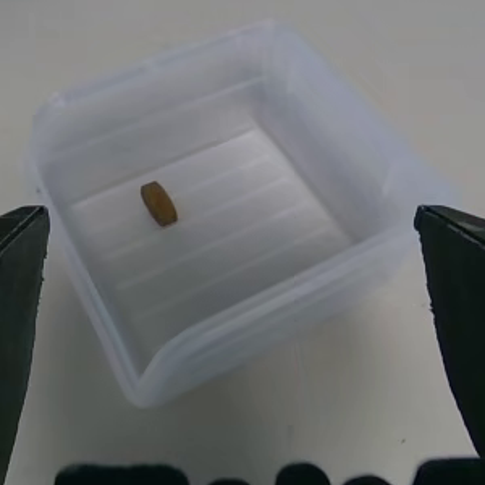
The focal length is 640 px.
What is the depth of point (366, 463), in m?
0.166
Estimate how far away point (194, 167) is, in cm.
23.1
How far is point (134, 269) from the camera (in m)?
0.205
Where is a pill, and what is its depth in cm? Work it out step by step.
Pixel: (159, 204)
Edge pixels: (146, 182), (170, 225)
Apparent size = √((170 − 146)² + (225 − 182)²) = 49 px
Real size ≈ 1.7 cm
Depth = focal length × real size / apparent size = 640 × 1.7 / 49 = 22.2 cm
